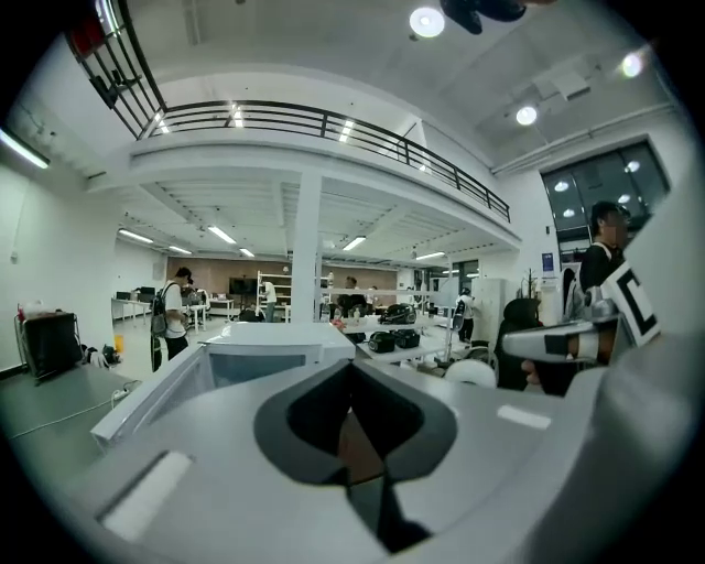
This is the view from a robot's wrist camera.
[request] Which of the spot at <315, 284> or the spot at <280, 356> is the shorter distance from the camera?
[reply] spot at <280, 356>
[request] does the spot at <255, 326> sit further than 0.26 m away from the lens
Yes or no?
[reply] Yes
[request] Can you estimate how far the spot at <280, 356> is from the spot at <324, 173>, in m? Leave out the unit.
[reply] 1.71
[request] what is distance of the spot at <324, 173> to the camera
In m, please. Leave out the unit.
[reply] 1.51
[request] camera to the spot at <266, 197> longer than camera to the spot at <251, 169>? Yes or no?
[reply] Yes
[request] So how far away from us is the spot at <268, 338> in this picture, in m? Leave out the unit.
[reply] 0.45
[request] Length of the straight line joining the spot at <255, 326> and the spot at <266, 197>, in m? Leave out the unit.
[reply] 2.52
